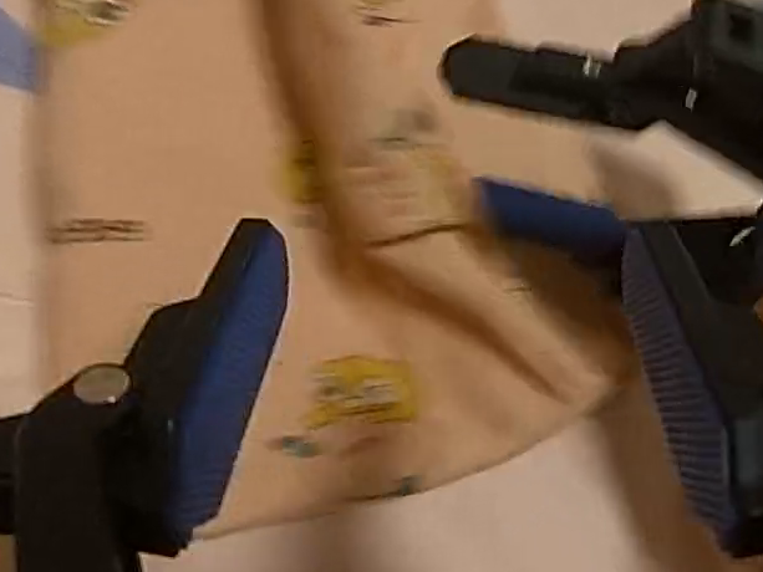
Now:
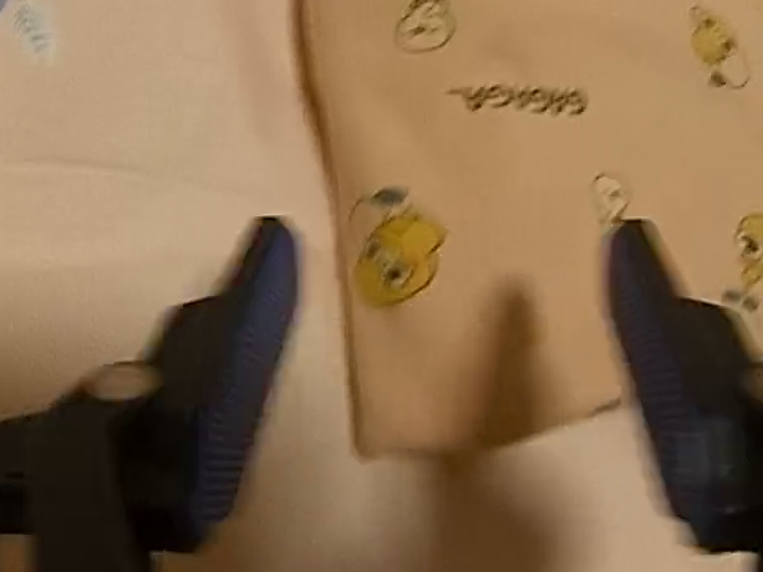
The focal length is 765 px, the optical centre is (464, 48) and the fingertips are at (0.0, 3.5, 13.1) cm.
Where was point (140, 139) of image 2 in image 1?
[8, 270]
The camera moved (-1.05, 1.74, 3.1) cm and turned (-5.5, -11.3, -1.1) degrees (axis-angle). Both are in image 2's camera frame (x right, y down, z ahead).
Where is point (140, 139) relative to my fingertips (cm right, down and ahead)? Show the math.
Same point in image 1: (8, 270)
Lens distortion: too large to triangulate
Depth by eye ≈ 15.7 cm
Right of the camera ≈ -7.1 cm
Down from the camera ≈ 2.0 cm
Offset = (right, down, depth) − fingertips = (-7.1, 2.0, 15.7) − (0.0, 3.5, 13.1) = (-7.1, -1.5, 2.6) cm
Between the fingers? no
